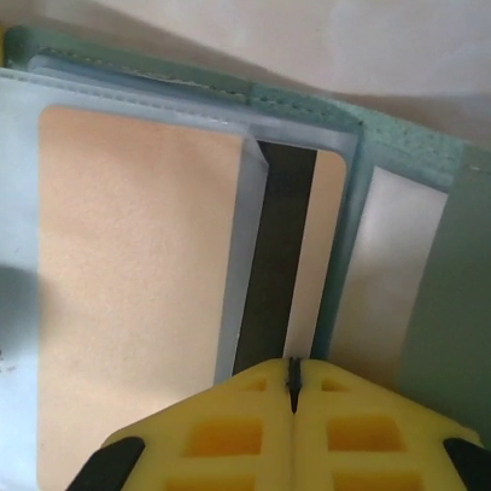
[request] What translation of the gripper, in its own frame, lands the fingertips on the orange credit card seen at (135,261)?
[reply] 3.0 centimeters left / 2.4 centimeters up / 0.8 centimeters forward.
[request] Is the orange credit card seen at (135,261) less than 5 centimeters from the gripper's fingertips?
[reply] Yes.
